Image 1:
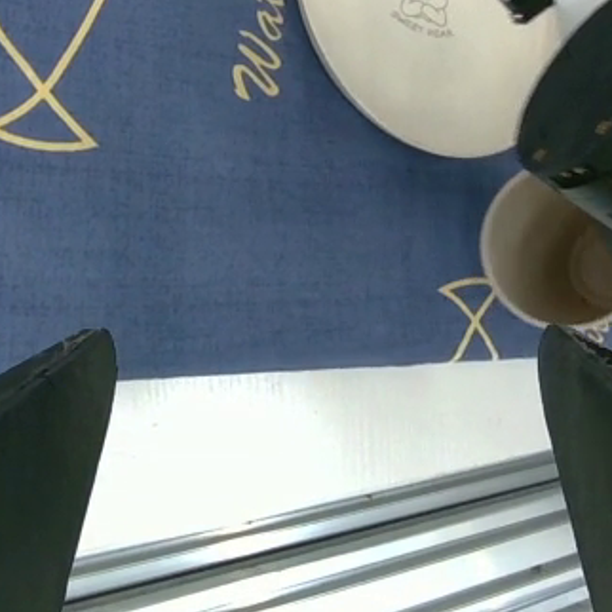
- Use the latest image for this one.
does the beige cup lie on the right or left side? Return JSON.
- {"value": "right"}
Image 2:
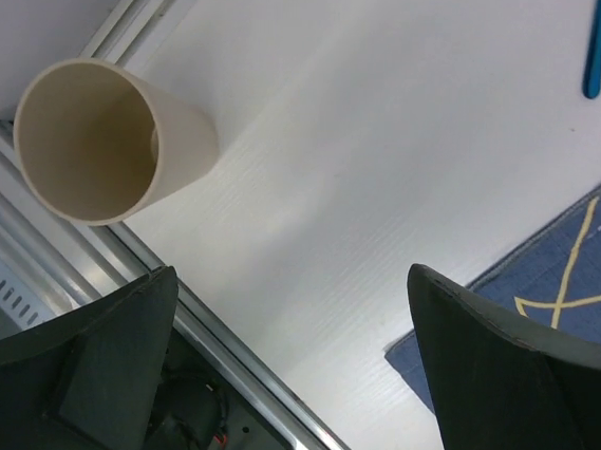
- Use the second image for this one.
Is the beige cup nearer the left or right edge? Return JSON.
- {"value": "left"}
